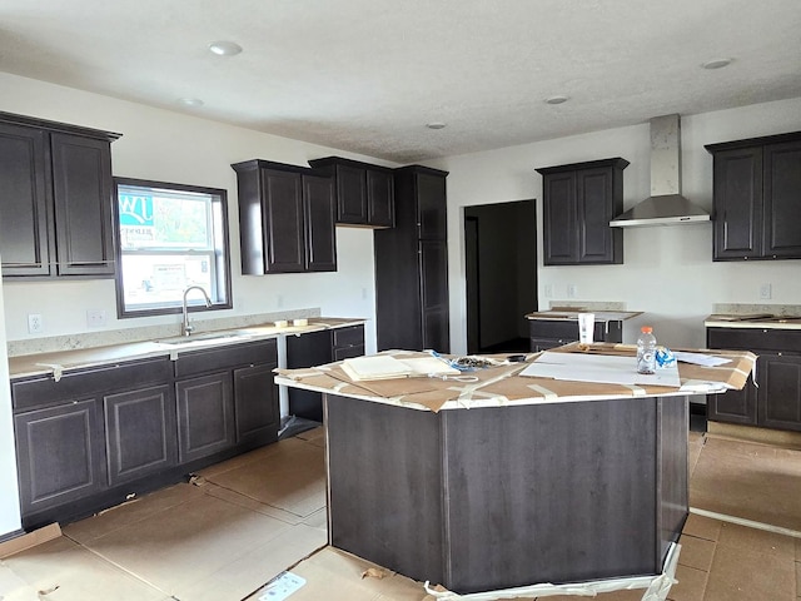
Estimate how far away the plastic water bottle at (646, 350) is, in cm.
229.6
